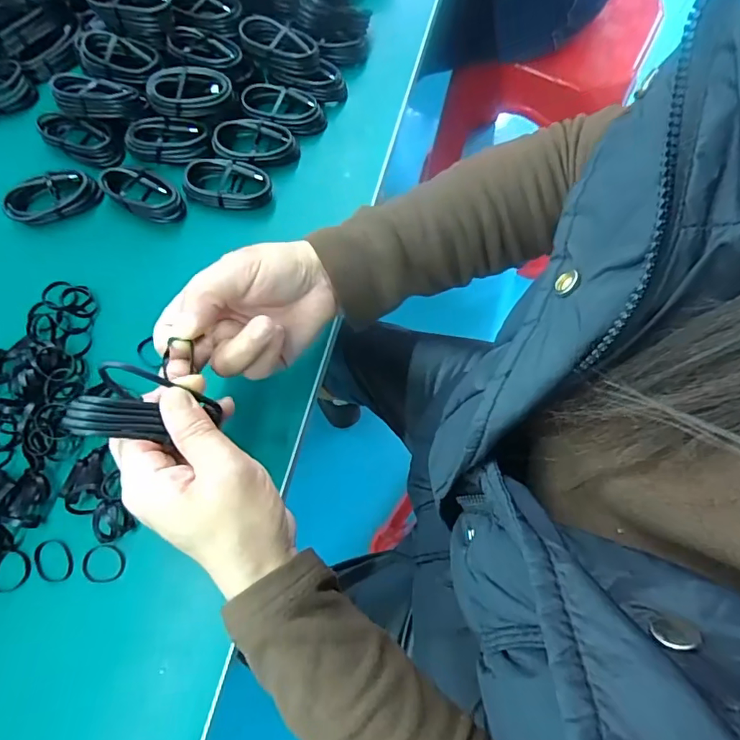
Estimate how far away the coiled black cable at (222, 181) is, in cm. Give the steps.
Edges: (183, 179), (272, 191)
Real size ≈ 7.6 cm
Size in the image = √((272 − 183)² + (191 − 179)²) = 90 px
Focal length ≈ 490 px
Distance from the camera = focal length × real size ÷ size in the image = 490 × 7.6 ÷ 90 = 41.4 cm
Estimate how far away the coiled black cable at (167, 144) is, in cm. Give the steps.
Edges: (124, 137), (210, 146)
Real size ≈ 7.6 cm
Size in the image = √((210 − 124)² + (146 − 137)²) = 86 px
Distance from the camera = focal length × real size ÷ size in the image = 490 × 7.6 ÷ 86 = 43.3 cm
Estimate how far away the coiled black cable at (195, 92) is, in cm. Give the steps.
Edges: (145, 93), (234, 93)
Real size ≈ 7.6 cm
Size in the image = 234 − 145 = 89 px
Distance from the camera = focal length × real size ÷ size in the image = 490 × 7.6 ÷ 89 = 41.8 cm
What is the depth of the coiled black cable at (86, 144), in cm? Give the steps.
Edges: (38, 131), (124, 150)
Real size ≈ 7.7 cm
Size in the image = √((124 − 38)² + (150 − 131)²) = 88 px
Distance from the camera = focal length × real size ÷ size in the image = 490 × 7.7 ÷ 88 = 42.9 cm
